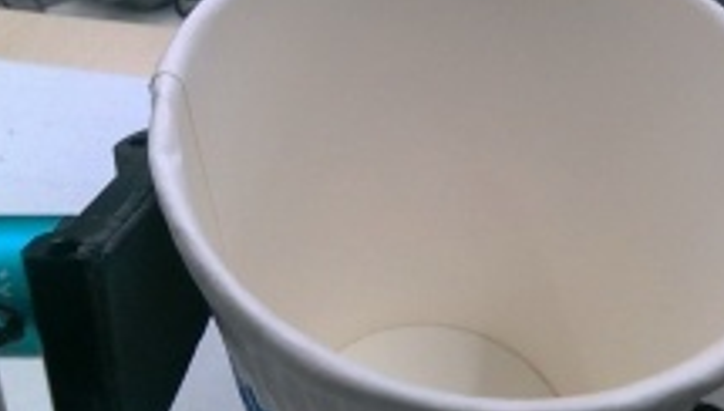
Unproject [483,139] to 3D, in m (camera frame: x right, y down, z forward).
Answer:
(0.023, -0.012, 0.137)

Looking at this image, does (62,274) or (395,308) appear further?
(395,308)

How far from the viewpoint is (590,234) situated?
0.416 ft

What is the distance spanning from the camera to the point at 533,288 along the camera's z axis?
0.496 ft

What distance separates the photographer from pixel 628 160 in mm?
111

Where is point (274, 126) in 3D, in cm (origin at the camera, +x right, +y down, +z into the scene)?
(-1.3, -1.2, 10.8)

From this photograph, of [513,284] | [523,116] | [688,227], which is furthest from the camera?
[513,284]

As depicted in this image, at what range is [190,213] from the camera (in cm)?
7.2

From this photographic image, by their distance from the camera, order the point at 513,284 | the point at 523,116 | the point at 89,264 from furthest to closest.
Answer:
the point at 513,284, the point at 523,116, the point at 89,264

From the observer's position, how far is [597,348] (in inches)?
5.11

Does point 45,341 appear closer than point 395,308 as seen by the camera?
Yes

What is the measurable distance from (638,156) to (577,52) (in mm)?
19

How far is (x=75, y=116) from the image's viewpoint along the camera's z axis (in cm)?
46.0

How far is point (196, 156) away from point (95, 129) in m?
0.391

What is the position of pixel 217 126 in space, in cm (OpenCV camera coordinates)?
(-1.8, -1.0, 9.3)

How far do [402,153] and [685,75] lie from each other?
57mm

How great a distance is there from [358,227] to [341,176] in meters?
0.017

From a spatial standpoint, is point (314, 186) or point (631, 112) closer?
point (631, 112)

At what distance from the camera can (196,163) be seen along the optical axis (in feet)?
0.280

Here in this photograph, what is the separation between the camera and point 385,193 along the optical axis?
5.69 inches

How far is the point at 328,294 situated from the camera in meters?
0.152

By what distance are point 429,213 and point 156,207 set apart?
3.04 inches

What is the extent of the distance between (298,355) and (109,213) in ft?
0.102
